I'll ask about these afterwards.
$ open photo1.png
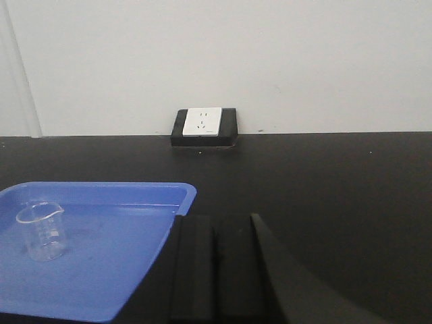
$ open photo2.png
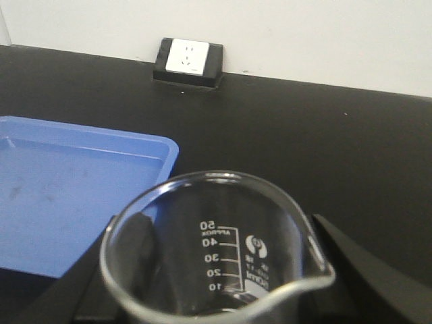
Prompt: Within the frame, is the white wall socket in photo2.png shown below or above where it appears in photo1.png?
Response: Above.

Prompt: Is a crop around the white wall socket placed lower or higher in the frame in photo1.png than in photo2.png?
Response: Lower.

